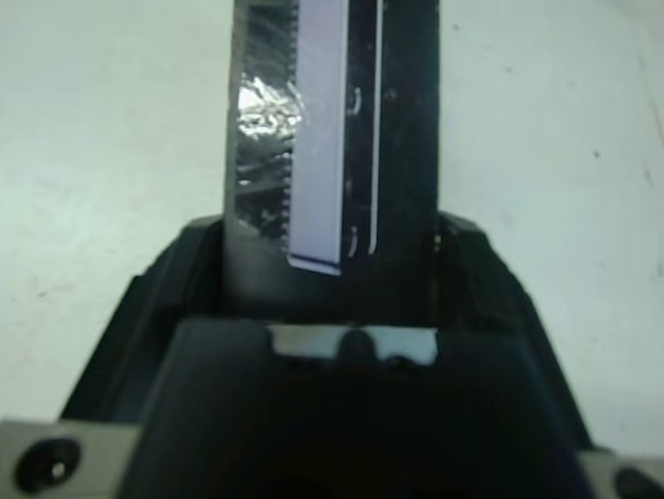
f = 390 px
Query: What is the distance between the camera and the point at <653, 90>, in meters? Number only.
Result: 0.234
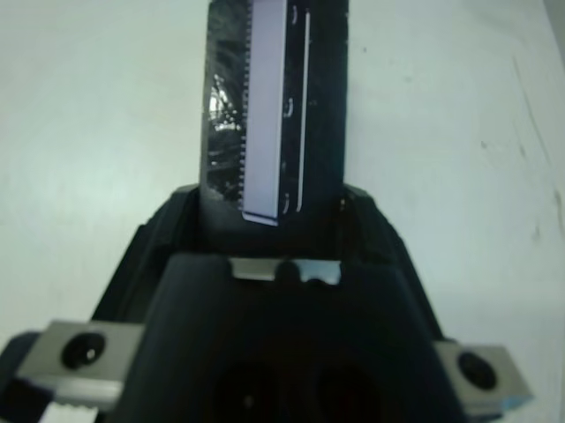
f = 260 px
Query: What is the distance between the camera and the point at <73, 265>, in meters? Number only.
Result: 0.108
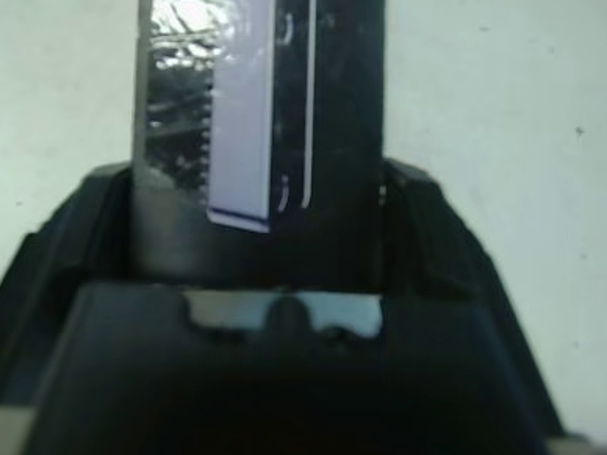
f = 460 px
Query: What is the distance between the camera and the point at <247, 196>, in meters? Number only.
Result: 0.096
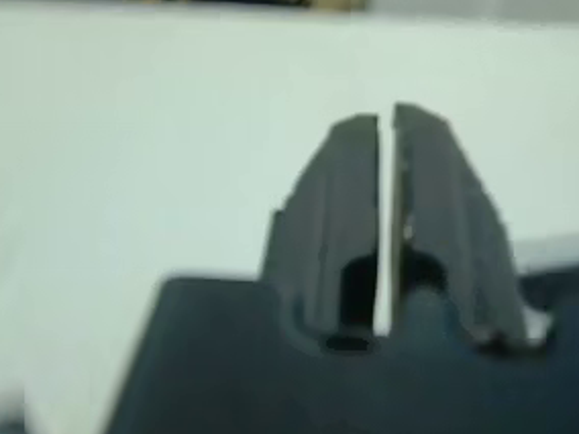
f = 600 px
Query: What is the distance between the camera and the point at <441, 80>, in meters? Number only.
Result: 0.495
